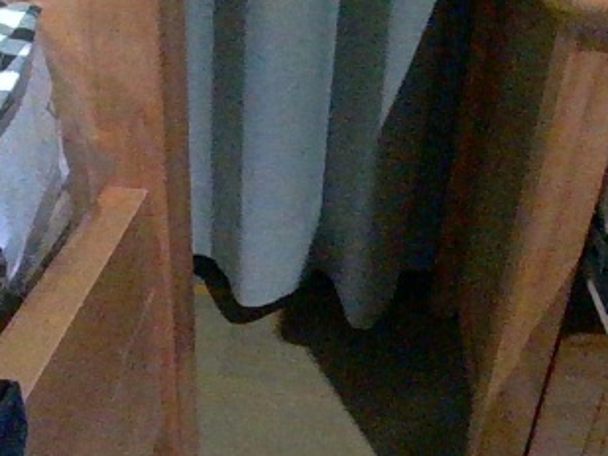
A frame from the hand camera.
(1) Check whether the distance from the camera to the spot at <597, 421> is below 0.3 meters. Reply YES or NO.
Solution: NO
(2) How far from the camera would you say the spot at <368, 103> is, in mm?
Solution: 802
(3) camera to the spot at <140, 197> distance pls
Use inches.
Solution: 15.4
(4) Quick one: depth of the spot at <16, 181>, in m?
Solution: 0.306
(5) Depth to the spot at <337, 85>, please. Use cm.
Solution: 83.0
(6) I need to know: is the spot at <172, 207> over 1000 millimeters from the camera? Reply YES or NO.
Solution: NO
